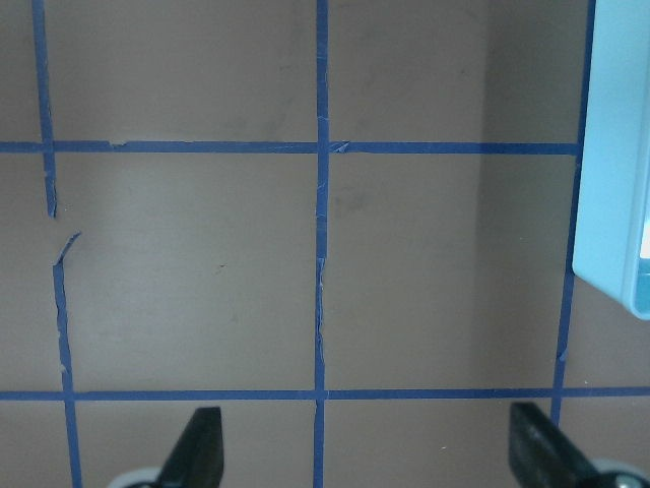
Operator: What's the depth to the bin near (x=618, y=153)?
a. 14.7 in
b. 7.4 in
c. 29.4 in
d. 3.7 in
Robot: a
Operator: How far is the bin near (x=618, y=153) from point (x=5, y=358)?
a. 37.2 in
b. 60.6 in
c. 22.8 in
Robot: c
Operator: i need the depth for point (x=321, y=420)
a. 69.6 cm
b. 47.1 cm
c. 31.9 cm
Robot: b
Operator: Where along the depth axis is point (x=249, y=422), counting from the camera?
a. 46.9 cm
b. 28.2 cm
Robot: a
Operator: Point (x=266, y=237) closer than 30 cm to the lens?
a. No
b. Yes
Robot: a
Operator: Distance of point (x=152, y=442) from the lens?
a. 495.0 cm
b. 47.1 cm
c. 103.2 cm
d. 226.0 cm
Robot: b
